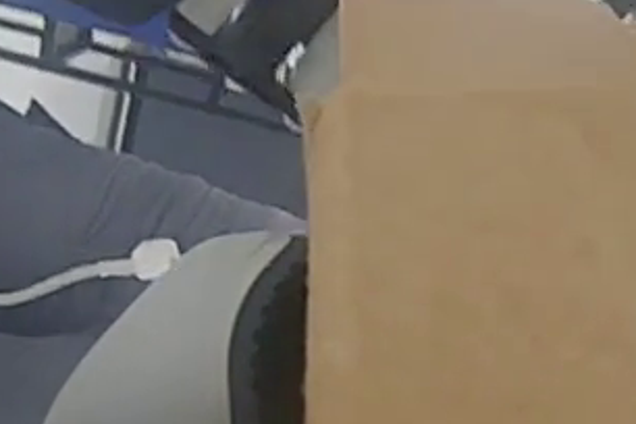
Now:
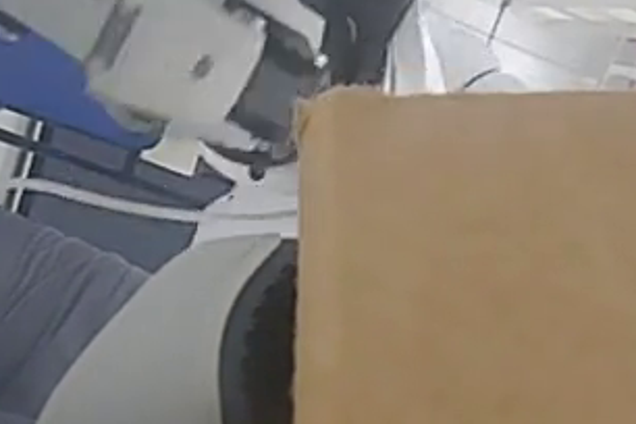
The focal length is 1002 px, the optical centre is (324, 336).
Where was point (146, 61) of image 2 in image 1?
moved
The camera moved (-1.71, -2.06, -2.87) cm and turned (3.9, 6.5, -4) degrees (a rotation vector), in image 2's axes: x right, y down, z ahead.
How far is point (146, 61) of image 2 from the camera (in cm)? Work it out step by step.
Match in image 1: it moved, so can't triangulate
Estimated depth ≈ 23.8 cm
